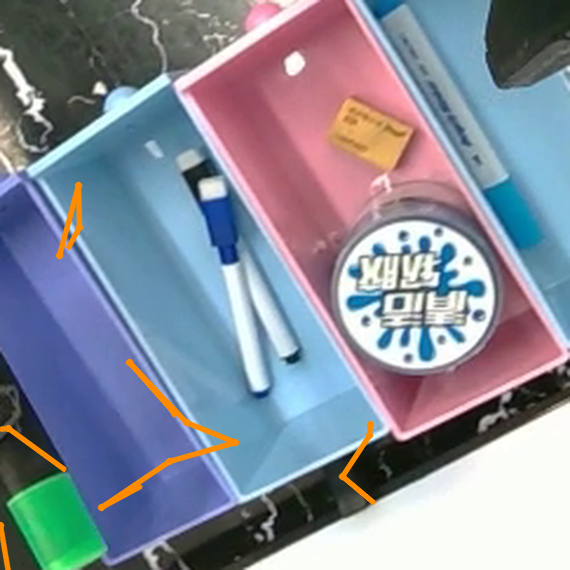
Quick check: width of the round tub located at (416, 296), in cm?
6.3
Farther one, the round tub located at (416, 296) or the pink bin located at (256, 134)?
pink bin
